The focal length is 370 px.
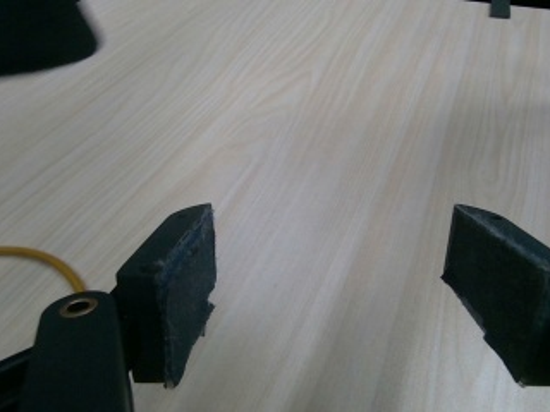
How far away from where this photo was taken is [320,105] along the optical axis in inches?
12.32

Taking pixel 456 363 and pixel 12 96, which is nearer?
pixel 456 363

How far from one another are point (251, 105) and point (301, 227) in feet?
0.457

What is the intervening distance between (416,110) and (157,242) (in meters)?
0.271

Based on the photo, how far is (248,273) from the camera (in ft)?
0.698

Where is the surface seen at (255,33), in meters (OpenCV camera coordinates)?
(-0.021, -0.189, 0.410)

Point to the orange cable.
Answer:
[11,251]

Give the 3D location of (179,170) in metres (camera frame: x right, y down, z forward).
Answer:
(-0.068, -0.025, 0.275)

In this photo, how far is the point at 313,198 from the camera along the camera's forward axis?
24.6cm

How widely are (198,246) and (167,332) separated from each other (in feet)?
0.075

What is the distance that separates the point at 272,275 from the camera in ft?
0.691

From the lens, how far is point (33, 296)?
21.7cm

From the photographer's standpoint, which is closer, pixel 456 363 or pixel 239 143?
pixel 456 363

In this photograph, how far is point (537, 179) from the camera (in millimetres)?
238

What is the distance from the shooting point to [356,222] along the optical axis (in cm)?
22.9

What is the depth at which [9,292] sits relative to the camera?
220 millimetres

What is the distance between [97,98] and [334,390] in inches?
12.47

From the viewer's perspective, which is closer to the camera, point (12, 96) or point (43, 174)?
point (43, 174)
